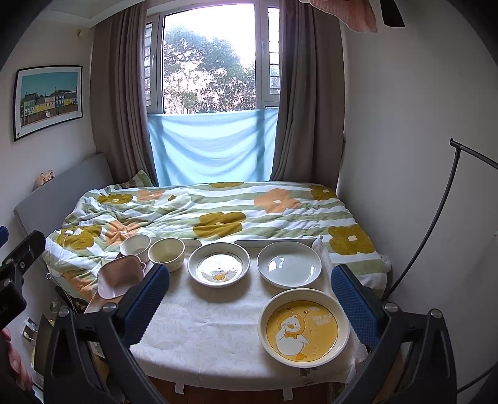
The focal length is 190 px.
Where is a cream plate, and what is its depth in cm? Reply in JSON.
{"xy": [217, 264], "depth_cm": 53.3}
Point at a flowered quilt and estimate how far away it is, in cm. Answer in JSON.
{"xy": [220, 211], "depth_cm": 114.1}
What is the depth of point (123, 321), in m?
0.060
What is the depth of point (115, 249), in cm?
83.7
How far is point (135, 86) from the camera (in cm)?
113.8
